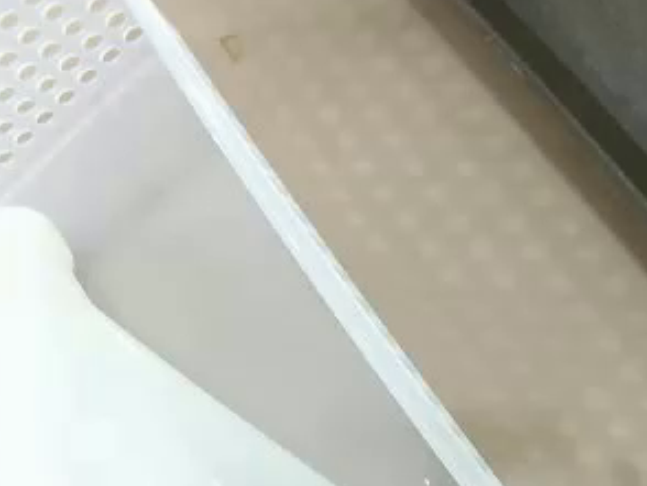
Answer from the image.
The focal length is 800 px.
> For the spot at pixel (227, 119) and the spot at pixel (597, 80), which is farther from the camera?
the spot at pixel (597, 80)
> Estimate how far from the lens the spot at pixel (381, 100) is.
I'd estimate 10 in.
> depth from camera for the spot at pixel (540, 271)
Maybe 9 in.
> please estimate depth for the spot at pixel (51, 306)
Somewhere near 11 in.
